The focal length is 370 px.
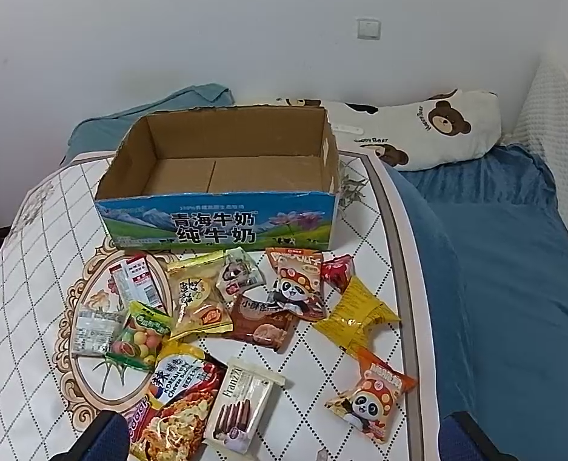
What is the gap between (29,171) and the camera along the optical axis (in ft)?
4.530

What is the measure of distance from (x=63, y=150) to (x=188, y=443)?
1446 millimetres

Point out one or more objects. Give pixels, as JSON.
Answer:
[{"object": "orange panda snack bag", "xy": [371, 395]}, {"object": "bear-print pillow", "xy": [425, 129]}, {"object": "yellow packet", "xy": [356, 320]}]

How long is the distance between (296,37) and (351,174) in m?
0.716

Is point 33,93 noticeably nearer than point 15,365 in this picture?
No

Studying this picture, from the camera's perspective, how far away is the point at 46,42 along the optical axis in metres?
1.012

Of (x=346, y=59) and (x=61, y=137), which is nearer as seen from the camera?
(x=346, y=59)

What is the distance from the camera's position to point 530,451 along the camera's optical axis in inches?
16.58

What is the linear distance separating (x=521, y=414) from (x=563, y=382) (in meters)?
0.125

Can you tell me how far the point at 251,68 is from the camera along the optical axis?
1.098 m

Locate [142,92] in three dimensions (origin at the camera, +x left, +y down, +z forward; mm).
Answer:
(470, -488, 1164)

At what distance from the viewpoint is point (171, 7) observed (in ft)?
3.156

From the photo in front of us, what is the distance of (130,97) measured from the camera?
1.177 m

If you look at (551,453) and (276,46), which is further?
(276,46)

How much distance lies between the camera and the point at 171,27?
3.313ft

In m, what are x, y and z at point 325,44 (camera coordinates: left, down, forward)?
(-0.120, -0.569, 1.034)

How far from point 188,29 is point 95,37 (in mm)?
323

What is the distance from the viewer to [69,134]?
1.290m
